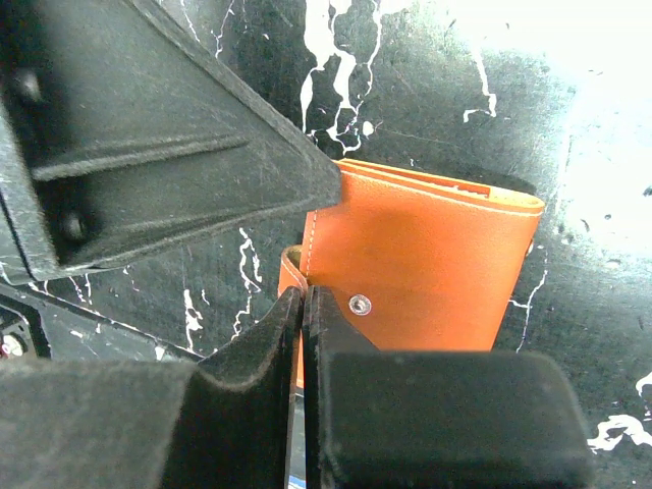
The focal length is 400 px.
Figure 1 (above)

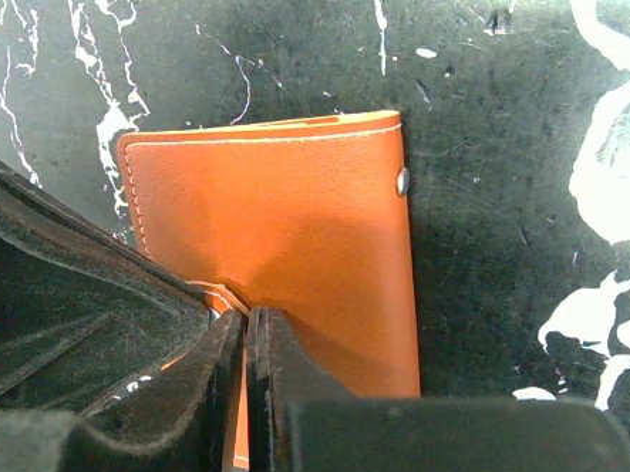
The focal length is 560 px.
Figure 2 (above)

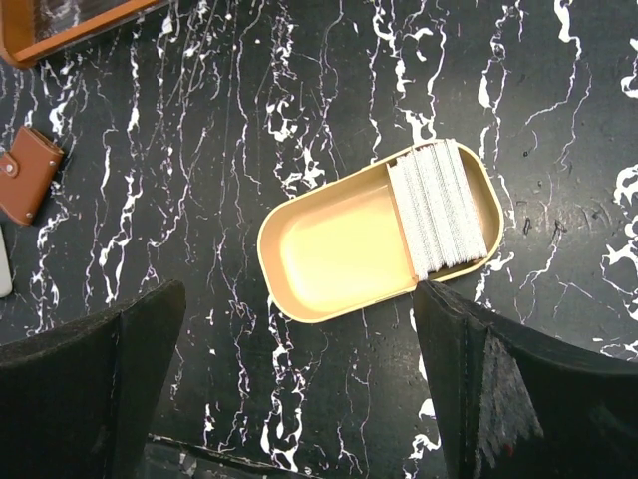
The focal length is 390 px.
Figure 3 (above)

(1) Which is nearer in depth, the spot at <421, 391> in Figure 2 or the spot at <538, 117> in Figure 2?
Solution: The spot at <538, 117> in Figure 2.
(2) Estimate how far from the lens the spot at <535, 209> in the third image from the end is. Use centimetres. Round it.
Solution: 12 centimetres.
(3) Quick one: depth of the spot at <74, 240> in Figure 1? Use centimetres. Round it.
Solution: 10 centimetres.
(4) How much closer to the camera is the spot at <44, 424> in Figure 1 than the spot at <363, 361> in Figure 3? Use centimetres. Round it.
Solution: 31 centimetres.
